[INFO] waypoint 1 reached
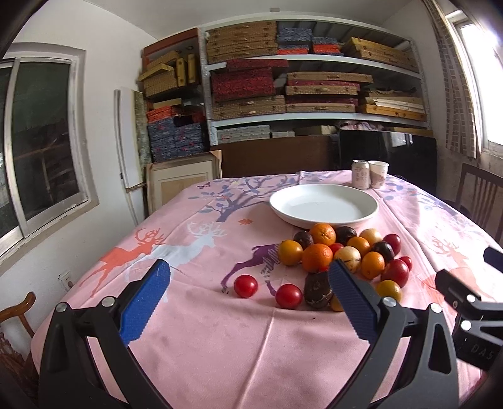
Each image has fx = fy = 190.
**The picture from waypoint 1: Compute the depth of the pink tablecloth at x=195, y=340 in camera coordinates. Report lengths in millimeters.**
About 168 millimetres

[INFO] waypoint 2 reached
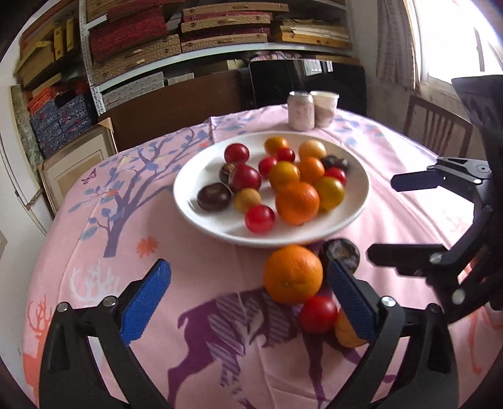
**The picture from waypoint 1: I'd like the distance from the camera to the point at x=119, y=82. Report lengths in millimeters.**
About 1073 millimetres

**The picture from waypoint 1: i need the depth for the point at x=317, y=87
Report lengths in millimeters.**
About 1123 millimetres

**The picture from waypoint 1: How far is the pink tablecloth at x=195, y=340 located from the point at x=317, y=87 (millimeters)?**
About 1482 millimetres

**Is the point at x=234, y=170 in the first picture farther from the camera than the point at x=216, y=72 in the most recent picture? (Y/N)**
Y

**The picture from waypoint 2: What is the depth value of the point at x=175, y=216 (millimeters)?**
About 243 millimetres

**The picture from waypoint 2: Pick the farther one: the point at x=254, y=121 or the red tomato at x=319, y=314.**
The point at x=254, y=121

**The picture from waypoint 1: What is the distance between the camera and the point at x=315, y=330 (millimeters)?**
About 165 millimetres

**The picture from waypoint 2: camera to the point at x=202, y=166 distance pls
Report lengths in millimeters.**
About 292 millimetres

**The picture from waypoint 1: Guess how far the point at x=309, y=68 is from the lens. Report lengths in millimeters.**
About 1311 millimetres

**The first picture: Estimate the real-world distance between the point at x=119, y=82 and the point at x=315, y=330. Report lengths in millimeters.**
About 1843 millimetres

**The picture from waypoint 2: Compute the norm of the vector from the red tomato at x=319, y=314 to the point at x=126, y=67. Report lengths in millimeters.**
About 1253 millimetres

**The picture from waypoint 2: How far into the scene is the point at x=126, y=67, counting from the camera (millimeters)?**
About 695 millimetres

